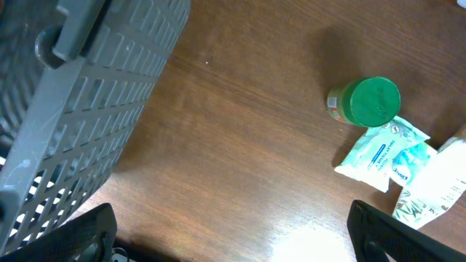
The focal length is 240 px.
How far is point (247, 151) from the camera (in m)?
0.397
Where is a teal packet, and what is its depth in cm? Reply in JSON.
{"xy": [366, 166], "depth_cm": 37.0}
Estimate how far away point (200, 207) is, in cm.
41.1
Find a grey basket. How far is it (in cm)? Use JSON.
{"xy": [92, 93], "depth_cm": 17.5}
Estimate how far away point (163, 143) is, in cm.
39.5
